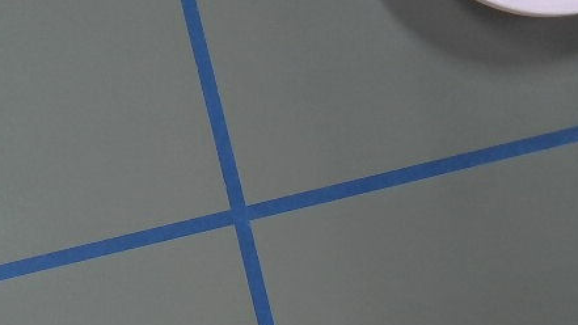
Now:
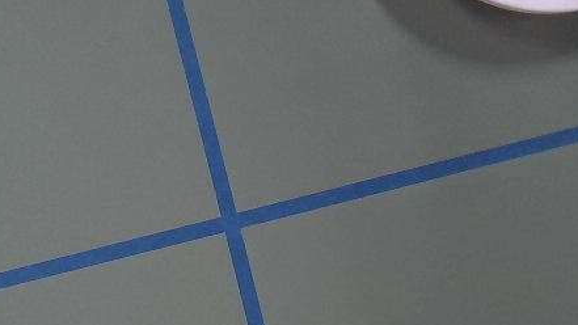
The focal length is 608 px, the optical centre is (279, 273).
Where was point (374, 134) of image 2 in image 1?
[379, 131]
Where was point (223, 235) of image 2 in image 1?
[232, 227]
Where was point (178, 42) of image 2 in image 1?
[191, 41]
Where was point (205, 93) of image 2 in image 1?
[216, 90]
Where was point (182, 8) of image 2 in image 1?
[196, 8]
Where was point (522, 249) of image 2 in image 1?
[523, 244]
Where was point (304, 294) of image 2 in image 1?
[311, 285]
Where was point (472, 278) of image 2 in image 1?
[474, 271]
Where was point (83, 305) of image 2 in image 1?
[95, 294]
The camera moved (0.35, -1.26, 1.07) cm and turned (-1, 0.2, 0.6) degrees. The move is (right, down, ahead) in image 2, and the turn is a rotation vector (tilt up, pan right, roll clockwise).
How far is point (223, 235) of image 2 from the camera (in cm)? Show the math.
Match in image 1: (232, 227)
Lens distortion: small
With the camera's turn undone = (232, 227) rotated by (1, -0.2, -0.6) degrees = (229, 217)
Parallax in y = 217 - 235 = -18 px
Pixels from centre = 217 - 273 = -56 px
Depth = (focal length * move down - pixels from centre * move ahead) / parallax = (608 * (-1.26) - (-56) * 1.07) / (-18) = (-766.08 - (-59.92)) / (-18) = -706.16 / (-18) = 39.2 cm
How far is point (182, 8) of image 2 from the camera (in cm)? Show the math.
Match in image 1: (196, 8)
Lens distortion: small
With the camera's turn undone = (196, 8) rotated by (1, -0.2, -0.6) degrees = (190, -4)
Parallax in y = -4 - 8 = -12 px
Pixels from centre = -4 - 273 = -277 px
Depth = (focal length * move down - pixels from centre * move ahead) / parallax = (608 * (-1.26) - (-277) * 1.07) / (-12) = (-766.08 - (-296.39)) / (-12) = -469.69 / (-12) = 39.1 cm
